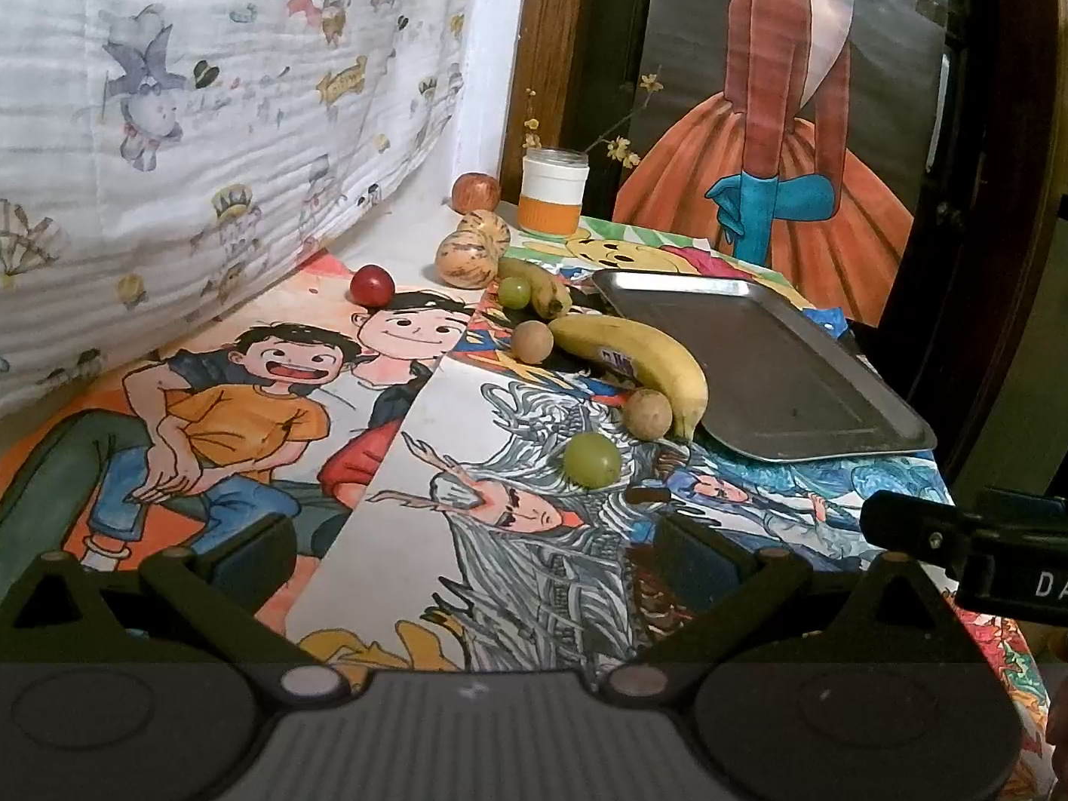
**To slide the red fruit at 370,287 away from the centre of the photo, which side of it should I push, right or left?**
right

**With sorted(objs, key=lambda o: -o.x), would the red fruit at 370,287 appear after or before a detection at the image's centre column?**
after

**Suppose you skip the green grape at 592,458 except when it is farther from the camera than the red fruit at 370,287. Do you skip the green grape at 592,458?**
yes

**If I add a logo on one half, which half keeps it off the part of the metal tray at 790,396, right or left?**
left

**Calling sorted(objects, key=lambda o: o.y) on pixel coordinates with y pointing down, which is last, the red fruit at 370,287 or the green grape at 592,458?**
the green grape

**If the rule is 'grab the red fruit at 370,287 unless it is farther from the camera than the green grape at 592,458', should the red fruit at 370,287 be grabbed?**
no

